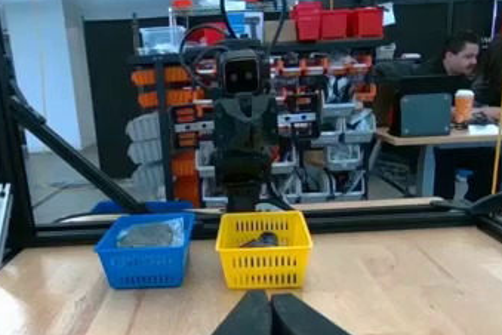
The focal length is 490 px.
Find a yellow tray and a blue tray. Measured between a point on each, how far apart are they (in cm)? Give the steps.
Yellow tray: pixel (256, 267), depth ~ 56.0 cm
Blue tray: pixel (138, 267), depth ~ 57.1 cm
Difference across the image ~ 13.8 cm
Depth difference = 57.1 - 56.0 = 1.1 cm
Straight-line distance = sqrt(difference across the image**2 + depth difference**2) = sqrt(13.8**2 + 1.1**2) = 13.8 cm
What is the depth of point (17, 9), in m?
4.28
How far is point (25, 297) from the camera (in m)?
0.59
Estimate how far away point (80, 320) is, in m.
0.53
